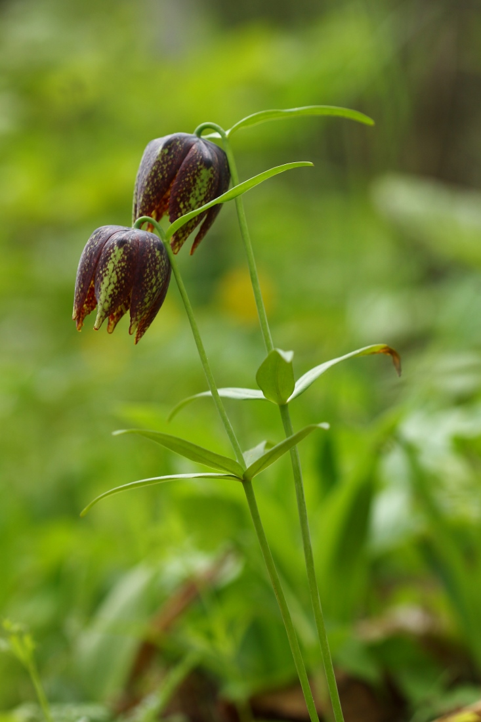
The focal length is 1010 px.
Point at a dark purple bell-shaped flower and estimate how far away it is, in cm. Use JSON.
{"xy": [180, 182], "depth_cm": 24.9}
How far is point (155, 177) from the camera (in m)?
0.253
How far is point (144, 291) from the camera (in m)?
0.242
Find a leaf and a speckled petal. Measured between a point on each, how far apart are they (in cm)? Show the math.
Leaf: at (157, 481), depth ≈ 23.5 cm
Speckled petal: at (193, 188), depth ≈ 25.0 cm
Gap in the image plane ≈ 7.1 cm
Depth gap = 25.0 - 23.5 = 1.5 cm
Total distance = sqrt(gap in the image plane^2 + depth gap^2) = sqrt(7.1^2 + 1.5^2) = 7.3 cm
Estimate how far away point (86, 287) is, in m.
0.248
